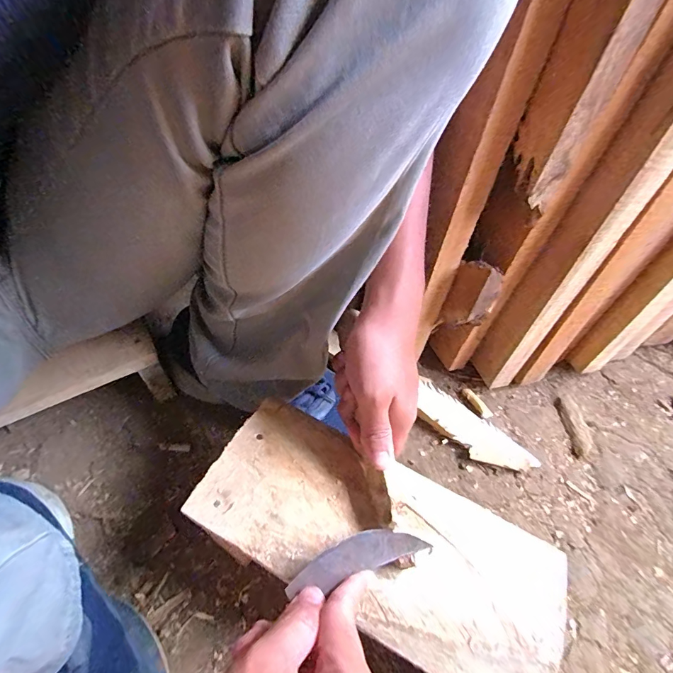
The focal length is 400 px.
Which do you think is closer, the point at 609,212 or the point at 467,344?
the point at 609,212

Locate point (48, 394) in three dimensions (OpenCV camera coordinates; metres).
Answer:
(-0.277, 0.056, 0.388)

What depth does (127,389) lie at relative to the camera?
1.636 ft

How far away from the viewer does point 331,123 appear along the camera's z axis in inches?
6.17

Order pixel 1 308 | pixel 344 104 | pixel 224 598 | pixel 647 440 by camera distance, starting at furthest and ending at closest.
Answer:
pixel 647 440, pixel 224 598, pixel 1 308, pixel 344 104

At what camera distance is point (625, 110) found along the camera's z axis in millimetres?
304

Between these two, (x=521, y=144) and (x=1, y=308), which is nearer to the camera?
(x=1, y=308)

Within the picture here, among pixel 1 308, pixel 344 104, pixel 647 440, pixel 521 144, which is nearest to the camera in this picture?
pixel 344 104

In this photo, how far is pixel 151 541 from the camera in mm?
412

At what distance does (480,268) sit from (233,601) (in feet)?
1.33

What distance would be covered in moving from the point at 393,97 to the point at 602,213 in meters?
0.29

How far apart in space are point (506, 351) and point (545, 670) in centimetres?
30.7

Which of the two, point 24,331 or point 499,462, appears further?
point 499,462

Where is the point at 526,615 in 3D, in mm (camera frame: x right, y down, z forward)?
(130, 191, 276)

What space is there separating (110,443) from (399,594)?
14.29 inches

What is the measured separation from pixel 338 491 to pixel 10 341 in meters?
0.28

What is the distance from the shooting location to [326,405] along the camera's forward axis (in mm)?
452

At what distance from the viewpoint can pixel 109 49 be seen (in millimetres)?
152

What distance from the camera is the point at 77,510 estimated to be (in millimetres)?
423

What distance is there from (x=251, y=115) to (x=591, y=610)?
0.50 m

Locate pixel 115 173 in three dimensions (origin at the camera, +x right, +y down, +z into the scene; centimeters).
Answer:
(-10.9, -8.1, 20.0)

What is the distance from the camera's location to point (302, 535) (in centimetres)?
29.9

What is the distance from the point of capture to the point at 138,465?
457 millimetres
